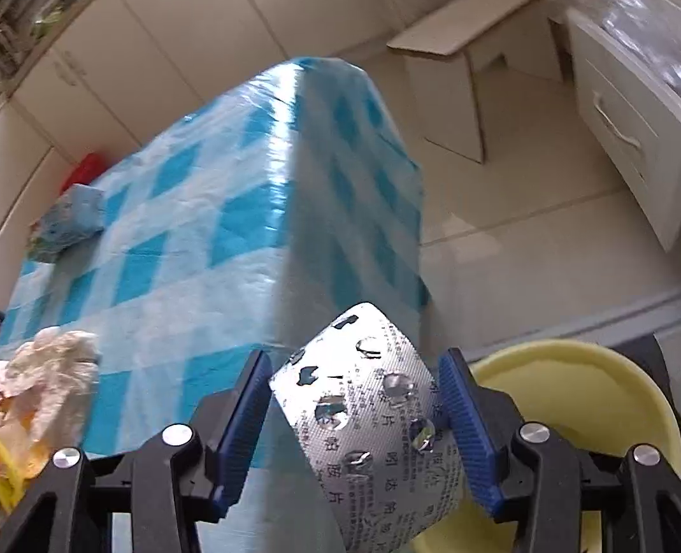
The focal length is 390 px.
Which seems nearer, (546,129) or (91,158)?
(546,129)

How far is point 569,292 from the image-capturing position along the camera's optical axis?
0.531 m

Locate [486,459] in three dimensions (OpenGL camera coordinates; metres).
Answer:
(0.029, -0.038, -0.070)

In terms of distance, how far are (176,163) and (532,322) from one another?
0.517 m

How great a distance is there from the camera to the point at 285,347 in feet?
0.584

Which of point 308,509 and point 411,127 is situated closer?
point 308,509

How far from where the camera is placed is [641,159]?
0.393 meters

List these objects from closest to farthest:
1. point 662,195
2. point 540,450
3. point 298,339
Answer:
point 540,450
point 298,339
point 662,195

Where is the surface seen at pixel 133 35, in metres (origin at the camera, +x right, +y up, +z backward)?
(-0.731, 0.824, -1.033)

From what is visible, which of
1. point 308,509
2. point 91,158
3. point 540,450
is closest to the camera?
point 540,450

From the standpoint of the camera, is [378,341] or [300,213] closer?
[378,341]

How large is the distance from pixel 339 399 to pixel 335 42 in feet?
4.239

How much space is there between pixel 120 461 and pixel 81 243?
1.286 feet

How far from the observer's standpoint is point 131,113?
1.297 meters

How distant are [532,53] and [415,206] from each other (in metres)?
0.582

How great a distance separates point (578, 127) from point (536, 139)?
10.1 centimetres

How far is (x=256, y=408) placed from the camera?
10.0 cm

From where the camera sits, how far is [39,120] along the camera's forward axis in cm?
123.7

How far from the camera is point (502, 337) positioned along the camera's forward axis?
1.800ft

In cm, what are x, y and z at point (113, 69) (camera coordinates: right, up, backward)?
(-85.3, 75.5, -112.4)

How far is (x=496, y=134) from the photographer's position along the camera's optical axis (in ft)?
2.493

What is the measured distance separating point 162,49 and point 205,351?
1.344 m

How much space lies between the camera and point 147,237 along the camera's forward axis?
0.953 feet
